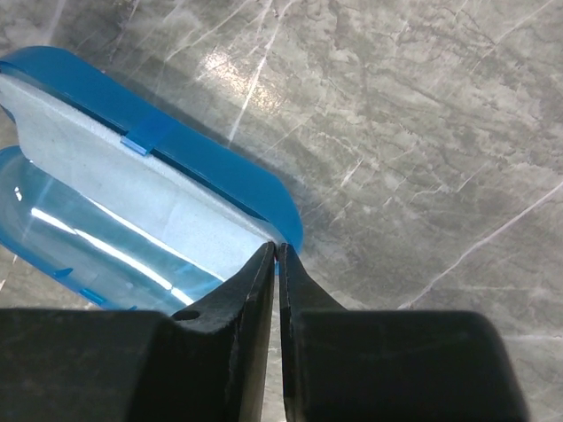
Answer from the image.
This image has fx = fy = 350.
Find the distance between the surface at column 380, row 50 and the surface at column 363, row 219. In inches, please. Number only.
3.3

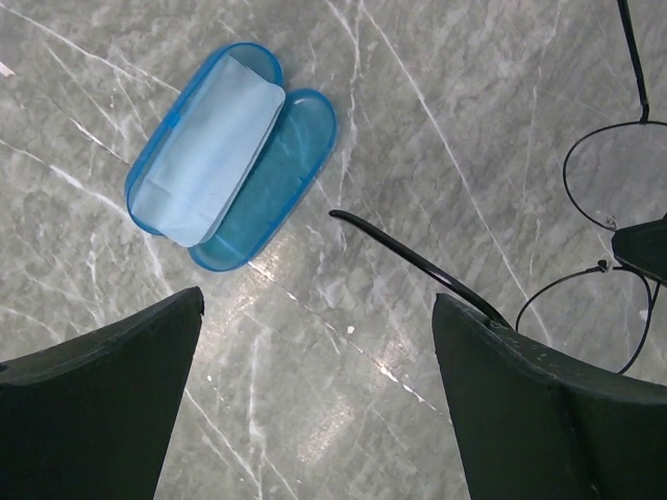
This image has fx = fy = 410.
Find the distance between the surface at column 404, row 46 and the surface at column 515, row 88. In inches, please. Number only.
3.7

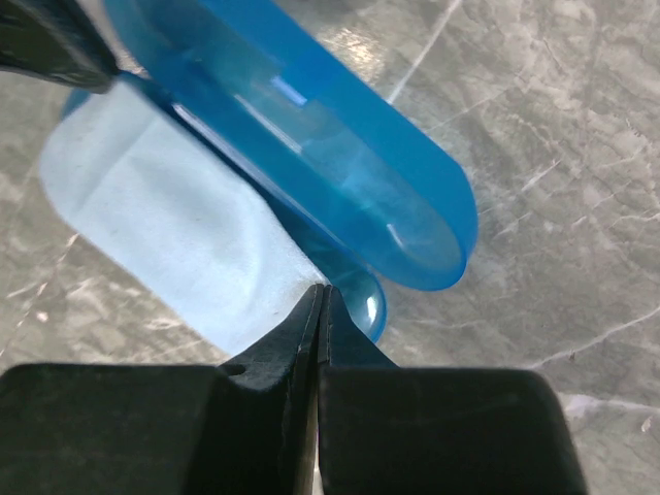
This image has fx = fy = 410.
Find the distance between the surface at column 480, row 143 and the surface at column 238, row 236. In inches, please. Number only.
4.0

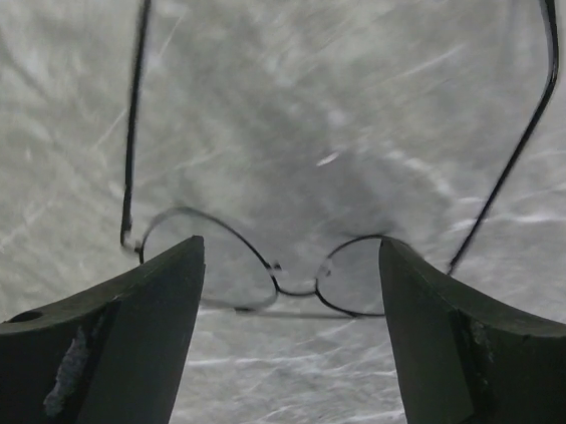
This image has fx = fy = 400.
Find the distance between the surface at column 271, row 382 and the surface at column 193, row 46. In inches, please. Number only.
8.5

